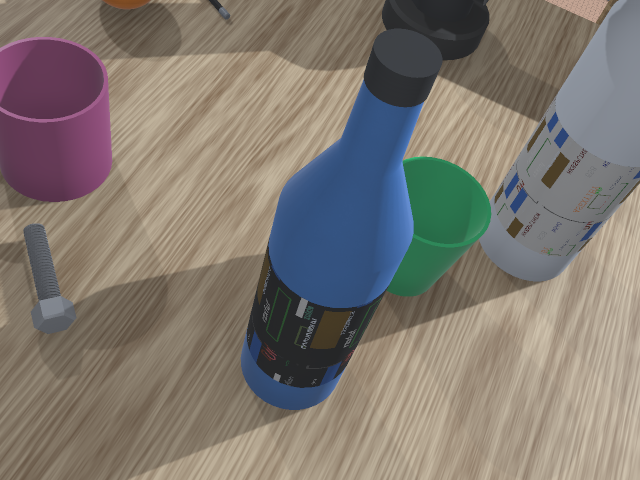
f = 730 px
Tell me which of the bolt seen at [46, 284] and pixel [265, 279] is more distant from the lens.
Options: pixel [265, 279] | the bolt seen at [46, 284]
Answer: the bolt seen at [46, 284]
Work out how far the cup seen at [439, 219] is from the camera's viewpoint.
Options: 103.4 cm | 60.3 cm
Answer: 60.3 cm
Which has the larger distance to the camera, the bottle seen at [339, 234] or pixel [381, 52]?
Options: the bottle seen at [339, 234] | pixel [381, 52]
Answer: the bottle seen at [339, 234]
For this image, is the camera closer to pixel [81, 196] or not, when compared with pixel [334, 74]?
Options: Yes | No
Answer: Yes
